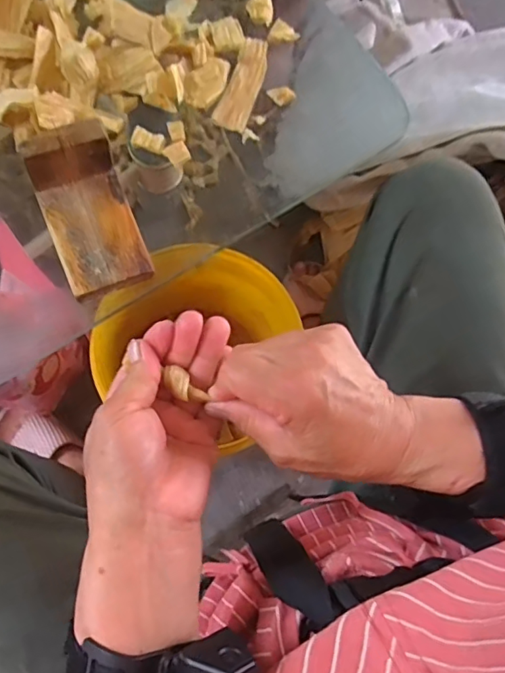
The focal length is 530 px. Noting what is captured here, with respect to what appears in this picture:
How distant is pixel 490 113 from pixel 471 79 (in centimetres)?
13.3

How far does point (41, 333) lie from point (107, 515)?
435mm

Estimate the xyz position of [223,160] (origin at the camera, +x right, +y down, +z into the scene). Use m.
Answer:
(-0.055, -0.298, 0.950)

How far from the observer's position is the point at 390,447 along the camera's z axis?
283 millimetres

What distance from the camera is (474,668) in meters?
0.201

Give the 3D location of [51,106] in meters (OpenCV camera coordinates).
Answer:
(-0.156, -0.175, 0.412)

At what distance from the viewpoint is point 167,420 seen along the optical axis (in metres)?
0.310

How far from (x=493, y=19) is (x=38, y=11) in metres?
1.038

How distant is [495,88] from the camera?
815 millimetres

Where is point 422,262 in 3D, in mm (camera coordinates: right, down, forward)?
(131, -55, 441)

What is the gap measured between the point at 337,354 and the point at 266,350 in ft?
0.123

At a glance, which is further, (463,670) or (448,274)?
(448,274)

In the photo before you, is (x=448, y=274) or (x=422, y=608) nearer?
(x=422, y=608)

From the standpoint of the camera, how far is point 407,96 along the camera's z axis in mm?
877

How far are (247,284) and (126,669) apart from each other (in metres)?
0.521

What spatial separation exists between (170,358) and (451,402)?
16.2cm

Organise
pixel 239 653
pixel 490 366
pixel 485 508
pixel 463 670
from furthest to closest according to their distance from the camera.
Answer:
pixel 490 366 → pixel 485 508 → pixel 239 653 → pixel 463 670

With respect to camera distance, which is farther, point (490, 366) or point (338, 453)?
point (490, 366)

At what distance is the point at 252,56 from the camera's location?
47.5 centimetres

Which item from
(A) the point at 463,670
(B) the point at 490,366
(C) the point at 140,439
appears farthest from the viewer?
(B) the point at 490,366

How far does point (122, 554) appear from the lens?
24.6 centimetres

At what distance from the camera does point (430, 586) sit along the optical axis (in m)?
0.246

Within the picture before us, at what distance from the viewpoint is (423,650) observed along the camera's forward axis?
0.725ft
